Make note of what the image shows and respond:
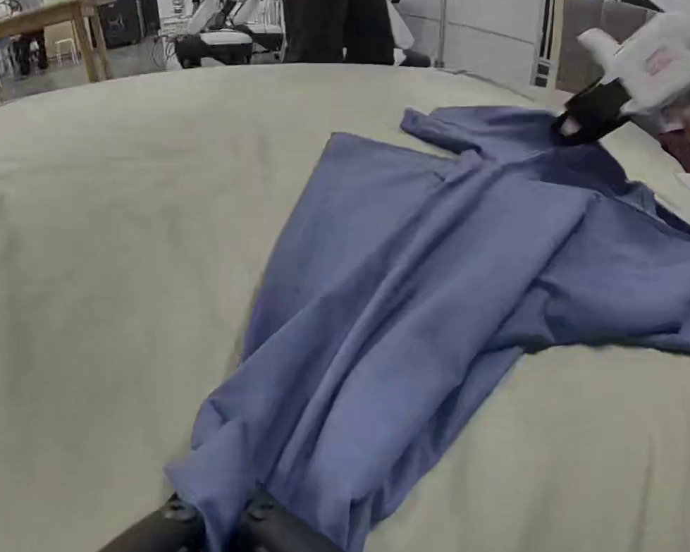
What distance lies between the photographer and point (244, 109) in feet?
1.686

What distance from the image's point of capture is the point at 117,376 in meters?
0.156

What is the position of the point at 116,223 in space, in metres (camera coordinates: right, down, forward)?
(-0.163, -0.042, 0.257)

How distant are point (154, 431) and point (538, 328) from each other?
0.664 feet

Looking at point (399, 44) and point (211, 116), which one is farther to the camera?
point (399, 44)

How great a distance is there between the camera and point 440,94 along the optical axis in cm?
70.8

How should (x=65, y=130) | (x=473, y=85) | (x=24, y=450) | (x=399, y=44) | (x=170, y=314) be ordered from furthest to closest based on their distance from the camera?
(x=399, y=44) → (x=473, y=85) → (x=65, y=130) → (x=170, y=314) → (x=24, y=450)

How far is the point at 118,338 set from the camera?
17.3 cm

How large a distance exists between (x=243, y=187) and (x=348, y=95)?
0.389m

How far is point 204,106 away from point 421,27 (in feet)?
11.554

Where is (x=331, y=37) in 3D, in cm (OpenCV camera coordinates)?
(0.5, -71.7, 109.4)

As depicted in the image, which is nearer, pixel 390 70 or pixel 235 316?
pixel 235 316

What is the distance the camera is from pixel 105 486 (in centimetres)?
11.6

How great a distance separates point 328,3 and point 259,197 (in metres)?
1.053

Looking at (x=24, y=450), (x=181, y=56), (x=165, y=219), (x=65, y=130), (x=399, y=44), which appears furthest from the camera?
(x=181, y=56)

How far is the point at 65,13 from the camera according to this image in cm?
112.5

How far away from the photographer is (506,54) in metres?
2.656

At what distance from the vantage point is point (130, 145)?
0.391 meters

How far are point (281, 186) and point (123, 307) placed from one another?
17.1cm

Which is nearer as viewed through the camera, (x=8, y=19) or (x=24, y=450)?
(x=24, y=450)

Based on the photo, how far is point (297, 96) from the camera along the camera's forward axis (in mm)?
594

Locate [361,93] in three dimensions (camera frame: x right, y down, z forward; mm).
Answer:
(42, -305, 644)

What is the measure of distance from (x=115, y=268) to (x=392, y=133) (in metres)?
0.356
